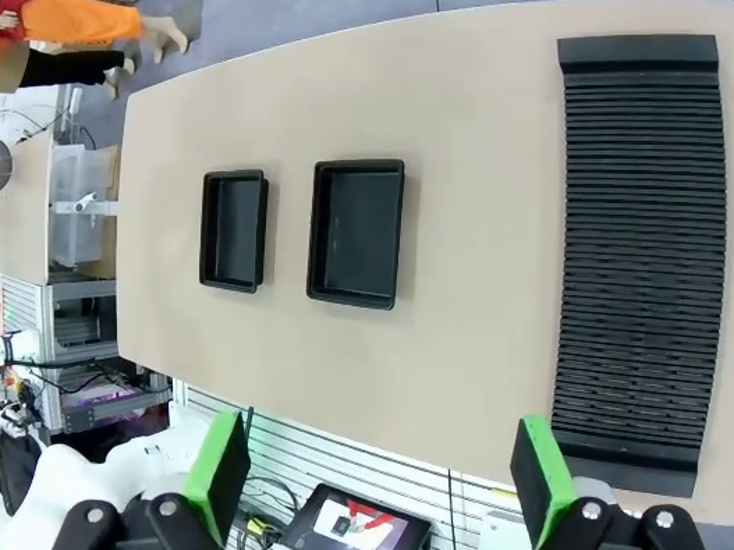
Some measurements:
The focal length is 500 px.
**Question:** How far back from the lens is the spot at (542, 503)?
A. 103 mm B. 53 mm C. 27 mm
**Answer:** A

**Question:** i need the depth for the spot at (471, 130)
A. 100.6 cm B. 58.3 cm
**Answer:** B

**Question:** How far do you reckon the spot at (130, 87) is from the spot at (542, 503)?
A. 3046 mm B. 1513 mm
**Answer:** A

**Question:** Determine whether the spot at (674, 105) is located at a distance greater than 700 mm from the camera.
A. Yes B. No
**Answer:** B

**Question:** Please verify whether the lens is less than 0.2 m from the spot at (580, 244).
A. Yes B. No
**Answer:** B

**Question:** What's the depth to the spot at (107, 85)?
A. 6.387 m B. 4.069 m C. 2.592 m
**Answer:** C

